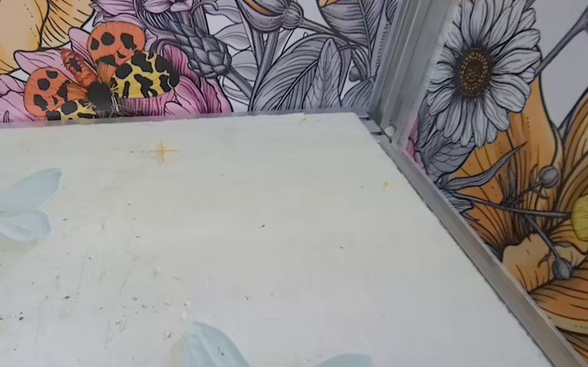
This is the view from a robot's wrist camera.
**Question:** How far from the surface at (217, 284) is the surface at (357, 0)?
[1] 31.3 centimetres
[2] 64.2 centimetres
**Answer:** [1] 31.3 centimetres

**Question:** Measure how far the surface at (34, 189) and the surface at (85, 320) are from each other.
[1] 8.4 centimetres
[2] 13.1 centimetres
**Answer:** [2] 13.1 centimetres

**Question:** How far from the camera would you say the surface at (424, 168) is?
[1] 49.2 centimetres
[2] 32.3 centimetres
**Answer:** [1] 49.2 centimetres

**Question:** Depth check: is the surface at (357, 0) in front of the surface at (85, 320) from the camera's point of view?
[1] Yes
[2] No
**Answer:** [2] No

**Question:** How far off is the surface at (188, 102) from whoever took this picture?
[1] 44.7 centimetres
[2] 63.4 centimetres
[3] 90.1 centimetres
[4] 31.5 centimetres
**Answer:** [1] 44.7 centimetres

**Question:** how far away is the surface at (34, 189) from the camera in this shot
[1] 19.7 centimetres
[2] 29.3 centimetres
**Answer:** [2] 29.3 centimetres

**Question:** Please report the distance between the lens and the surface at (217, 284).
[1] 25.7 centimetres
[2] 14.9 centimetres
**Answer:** [1] 25.7 centimetres

